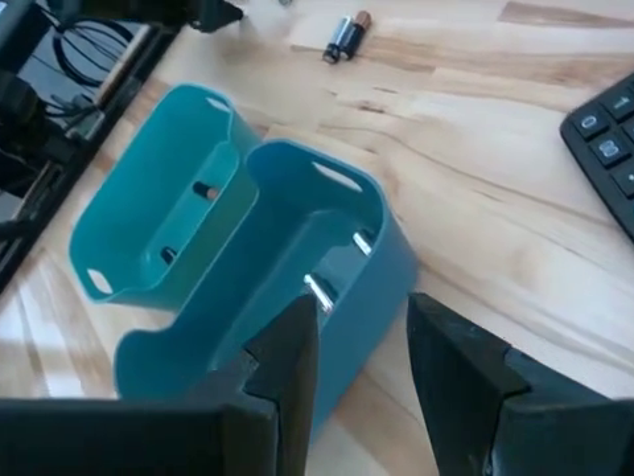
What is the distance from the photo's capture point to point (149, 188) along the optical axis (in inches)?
18.14

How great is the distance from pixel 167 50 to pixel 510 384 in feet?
2.54

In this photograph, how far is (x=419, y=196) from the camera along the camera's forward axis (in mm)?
307

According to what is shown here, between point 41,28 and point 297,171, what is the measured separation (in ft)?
3.23

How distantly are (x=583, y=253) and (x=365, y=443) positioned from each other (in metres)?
0.17

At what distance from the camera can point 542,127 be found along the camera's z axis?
0.27 meters

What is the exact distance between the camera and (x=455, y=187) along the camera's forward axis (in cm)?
29.3

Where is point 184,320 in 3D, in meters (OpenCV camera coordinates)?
(-0.101, 0.063, 0.327)

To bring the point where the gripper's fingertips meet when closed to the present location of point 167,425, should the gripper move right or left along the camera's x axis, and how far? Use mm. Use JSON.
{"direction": "left", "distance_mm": 23}

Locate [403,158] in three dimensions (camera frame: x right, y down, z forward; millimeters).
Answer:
(66, -61, 329)

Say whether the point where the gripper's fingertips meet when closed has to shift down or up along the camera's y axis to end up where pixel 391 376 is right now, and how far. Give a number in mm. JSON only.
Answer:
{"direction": "down", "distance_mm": 66}

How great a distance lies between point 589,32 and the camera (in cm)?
28.0

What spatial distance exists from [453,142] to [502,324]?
5.35 inches

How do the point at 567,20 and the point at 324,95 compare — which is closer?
the point at 567,20

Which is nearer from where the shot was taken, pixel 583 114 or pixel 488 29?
pixel 583 114

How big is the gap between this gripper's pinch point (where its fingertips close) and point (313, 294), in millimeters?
208

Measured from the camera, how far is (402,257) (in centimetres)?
24.4

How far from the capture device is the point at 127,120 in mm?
683

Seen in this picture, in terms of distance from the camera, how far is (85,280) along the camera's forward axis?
387 mm

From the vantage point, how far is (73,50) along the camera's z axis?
1348mm

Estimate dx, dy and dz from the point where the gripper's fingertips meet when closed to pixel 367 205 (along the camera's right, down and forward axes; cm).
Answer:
(2.3, -4.1, 17.5)

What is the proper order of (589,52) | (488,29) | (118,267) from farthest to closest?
1. (118,267)
2. (488,29)
3. (589,52)

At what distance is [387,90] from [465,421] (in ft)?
1.09

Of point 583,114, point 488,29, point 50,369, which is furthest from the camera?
point 50,369

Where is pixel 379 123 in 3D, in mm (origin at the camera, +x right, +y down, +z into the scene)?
(52, -95, 359)

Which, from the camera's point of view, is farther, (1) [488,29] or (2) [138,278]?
(2) [138,278]

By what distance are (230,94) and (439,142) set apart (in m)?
0.30
